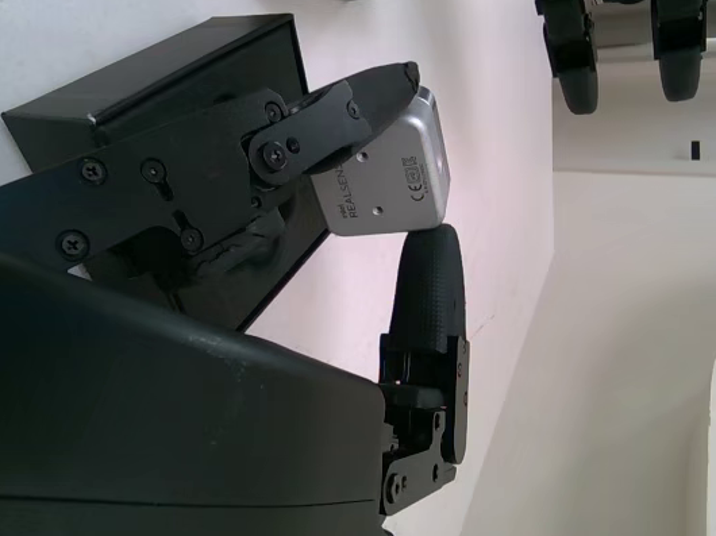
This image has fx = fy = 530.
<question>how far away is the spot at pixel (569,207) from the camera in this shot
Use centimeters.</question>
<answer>The spot at pixel (569,207) sits about 108.1 centimeters away.</answer>
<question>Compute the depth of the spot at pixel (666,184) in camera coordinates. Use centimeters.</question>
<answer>About 109.6 centimeters from the camera.</answer>
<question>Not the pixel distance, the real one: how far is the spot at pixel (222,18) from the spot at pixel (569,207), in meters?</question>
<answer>They're about 1.011 meters apart.</answer>
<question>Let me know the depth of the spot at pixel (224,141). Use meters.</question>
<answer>Close to 0.091 meters.</answer>
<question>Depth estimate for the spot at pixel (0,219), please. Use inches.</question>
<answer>It's 2.6 inches away.</answer>
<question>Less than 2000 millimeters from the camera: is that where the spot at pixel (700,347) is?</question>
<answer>Yes.</answer>
